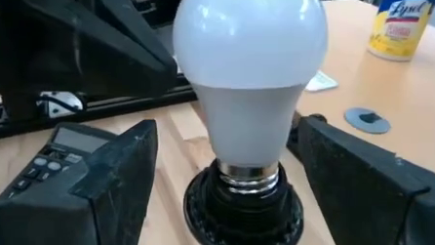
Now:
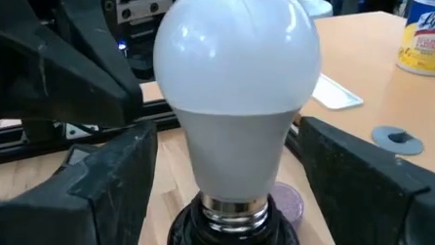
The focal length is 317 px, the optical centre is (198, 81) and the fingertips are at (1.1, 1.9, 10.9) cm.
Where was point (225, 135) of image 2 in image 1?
[241, 107]
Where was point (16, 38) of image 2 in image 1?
[48, 11]
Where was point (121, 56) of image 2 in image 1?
[151, 32]
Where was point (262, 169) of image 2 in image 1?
[275, 137]
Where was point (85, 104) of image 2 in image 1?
[121, 77]
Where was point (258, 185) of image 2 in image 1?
[272, 152]
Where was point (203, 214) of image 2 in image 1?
[220, 178]
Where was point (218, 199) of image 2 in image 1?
[235, 165]
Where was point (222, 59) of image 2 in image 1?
[240, 37]
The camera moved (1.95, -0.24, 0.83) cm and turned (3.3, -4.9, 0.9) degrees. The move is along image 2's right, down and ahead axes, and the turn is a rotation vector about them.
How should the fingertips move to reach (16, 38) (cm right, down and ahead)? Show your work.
Match in image 1: (48, 11)
Lens distortion: small
Without the rotation = (48, 11) rotated by (-3.3, 4.9, -0.9) degrees = (80, 34)
Parallax in x = 80 − 16 = 64 px
Pixels from centre = 80 − 198 = -118 px
Depth = (focal length × move right − pixels from centre × move ahead) / parallax = (317 × 1.95 − (-118) × 0.83) / 64 = (618.15 − (-97.94)) / 64 = 716.09 / 64 = 11.2 cm
Right of the camera = (x − centre x) × depth / focal length = (16 − 198) × 11.2 / 317 = -6.4 cm
Down from the camera = (y − centre y) × depth / focal length = (38 − 81) × 11.2 / 317 = -1.5 cm
From the fingertips = (right, down, depth) − fingertips = (-6.4, -1.5, 11.2) − (1.1, 1.9, 10.9) = (-7.5, -3.4, 0.3) cm
Between the fingers? no
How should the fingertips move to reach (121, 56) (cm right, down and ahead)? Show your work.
Match in image 1: (151, 32)
Lens distortion: small
Without the rotation = (151, 32) rotated by (-3.3, 4.9, -0.9) degrees = (178, 51)
Parallax in x = 178 − 121 = 57 px
Pixels from centre = 178 − 198 = -20 px
Depth = (focal length × move right − pixels from centre × move ahead) / parallax = (317 × 1.95 − (-20) × 0.83) / 57 = (618.15 − (-16.6)) / 57 = 634.75 / 57 = 11.1 cm
Right of the camera = (x − centre x) × depth / focal length = (121 − 198) × 11.1 / 317 = -2.7 cm
Down from the camera = (y − centre y) × depth / focal length = (56 − 81) × 11.1 / 317 = -0.9 cm
From the fingertips = (right, down, depth) − fingertips = (-2.7, -0.9, 11.1) − (1.1, 1.9, 10.9) = (-3.8, -2.8, 0.2) cm
Between the fingers? no
